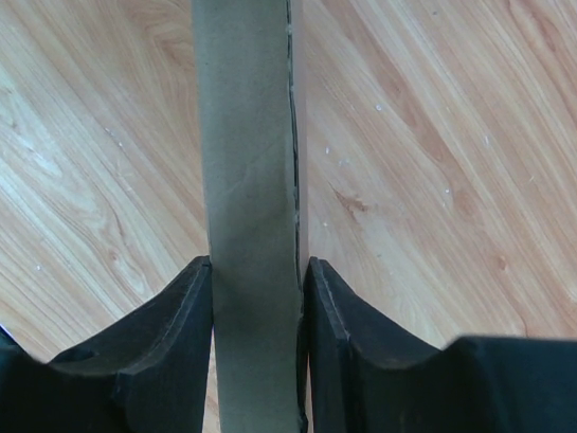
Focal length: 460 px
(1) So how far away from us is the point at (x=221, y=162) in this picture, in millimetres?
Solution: Roughly 123mm
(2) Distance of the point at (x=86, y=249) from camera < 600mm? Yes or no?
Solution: Yes
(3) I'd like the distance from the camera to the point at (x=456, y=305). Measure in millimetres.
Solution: Roughly 305mm
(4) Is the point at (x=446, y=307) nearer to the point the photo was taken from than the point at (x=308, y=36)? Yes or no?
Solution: No
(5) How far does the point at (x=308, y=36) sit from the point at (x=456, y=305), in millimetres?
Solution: Roughly 194mm
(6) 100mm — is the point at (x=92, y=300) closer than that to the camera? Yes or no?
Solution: No
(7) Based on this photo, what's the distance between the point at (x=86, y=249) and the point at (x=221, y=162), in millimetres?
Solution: Roughly 162mm
